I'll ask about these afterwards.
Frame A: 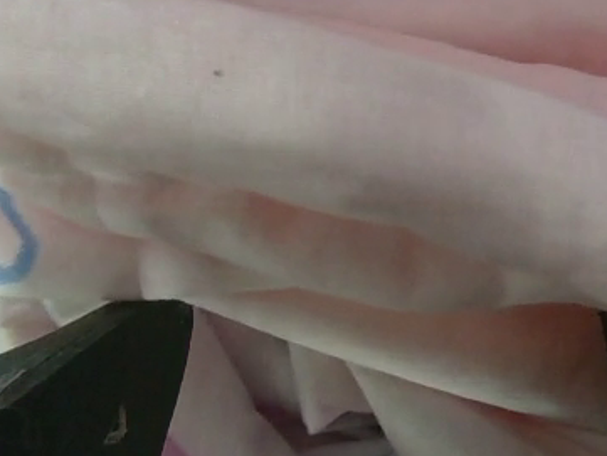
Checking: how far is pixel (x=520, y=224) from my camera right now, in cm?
~9.9 cm
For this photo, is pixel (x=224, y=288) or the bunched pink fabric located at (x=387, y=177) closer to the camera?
the bunched pink fabric located at (x=387, y=177)
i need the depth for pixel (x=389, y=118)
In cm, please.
~10.1 cm
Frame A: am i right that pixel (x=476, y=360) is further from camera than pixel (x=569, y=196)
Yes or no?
yes
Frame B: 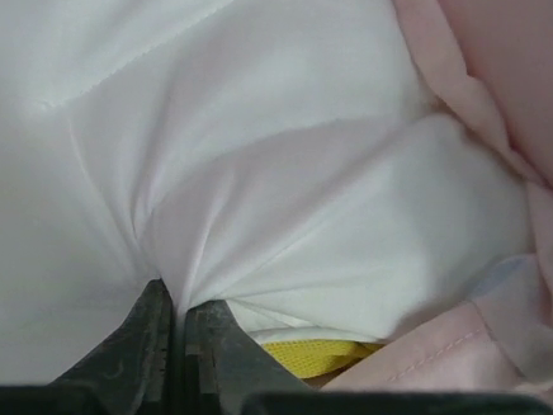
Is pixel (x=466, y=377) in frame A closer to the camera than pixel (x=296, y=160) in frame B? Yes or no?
yes
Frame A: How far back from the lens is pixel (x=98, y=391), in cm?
~11.0 cm
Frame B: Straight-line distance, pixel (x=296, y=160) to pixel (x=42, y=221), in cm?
~7.7 cm
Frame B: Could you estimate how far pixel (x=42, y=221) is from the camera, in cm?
~15.3 cm
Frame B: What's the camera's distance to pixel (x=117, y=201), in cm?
~15.2 cm
